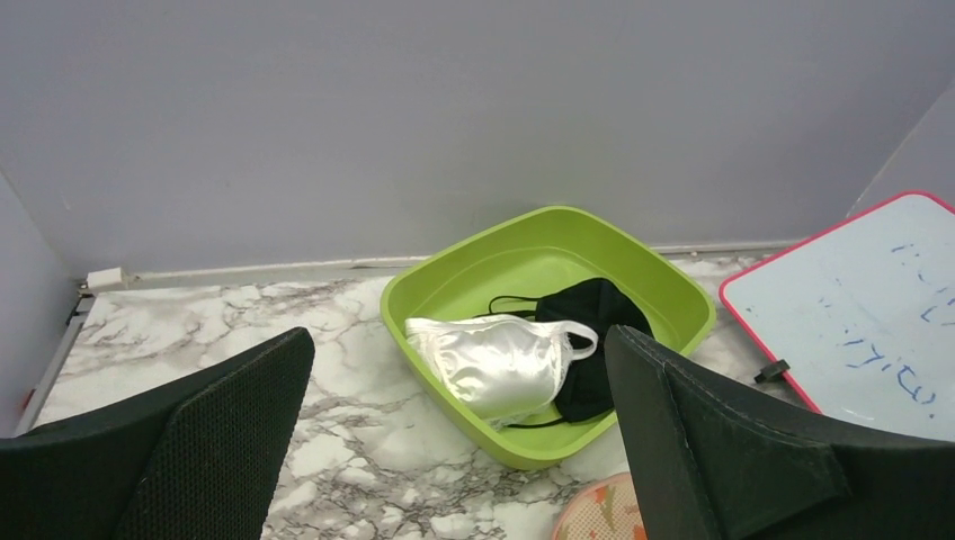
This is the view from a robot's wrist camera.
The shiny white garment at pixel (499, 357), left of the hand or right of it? Right
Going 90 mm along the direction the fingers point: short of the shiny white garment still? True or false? True
